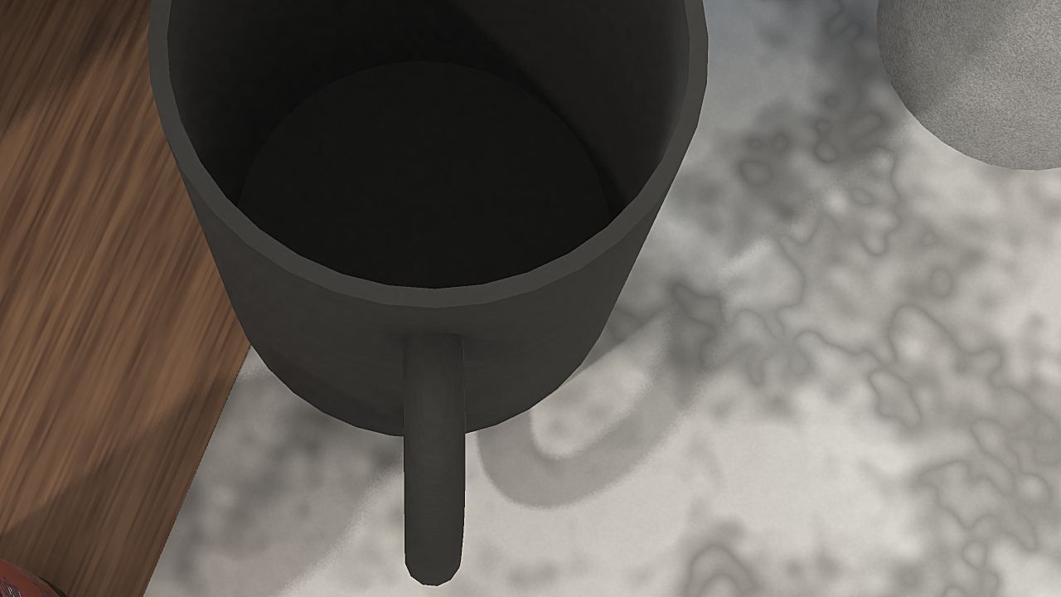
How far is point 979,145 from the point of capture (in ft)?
1.231

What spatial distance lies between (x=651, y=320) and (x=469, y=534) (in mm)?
62

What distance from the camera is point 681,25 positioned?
0.270 metres

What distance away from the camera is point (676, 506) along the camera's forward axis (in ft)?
1.168

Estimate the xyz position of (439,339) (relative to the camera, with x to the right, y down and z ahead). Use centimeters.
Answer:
(-1.4, 0.7, 26.5)

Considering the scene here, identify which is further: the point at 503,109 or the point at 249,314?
the point at 503,109

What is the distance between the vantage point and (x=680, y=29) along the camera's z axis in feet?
0.891

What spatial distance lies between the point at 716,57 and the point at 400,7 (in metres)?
0.080

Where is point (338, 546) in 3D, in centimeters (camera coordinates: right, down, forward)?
(-4.0, 5.2, 34.8)

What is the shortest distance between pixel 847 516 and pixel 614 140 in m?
0.096

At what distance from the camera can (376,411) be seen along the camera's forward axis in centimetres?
33.2

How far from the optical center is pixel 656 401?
0.362 metres

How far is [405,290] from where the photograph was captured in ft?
0.821

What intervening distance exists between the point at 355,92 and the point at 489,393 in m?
0.087

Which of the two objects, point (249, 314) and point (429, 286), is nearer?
point (249, 314)

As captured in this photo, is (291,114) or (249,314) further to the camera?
(291,114)

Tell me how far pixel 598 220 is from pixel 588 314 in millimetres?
71

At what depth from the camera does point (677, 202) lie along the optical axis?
0.374m

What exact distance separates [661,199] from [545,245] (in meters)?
0.100

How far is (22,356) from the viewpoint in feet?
1.160

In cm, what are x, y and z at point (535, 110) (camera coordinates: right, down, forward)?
(0.1, -4.2, 37.2)
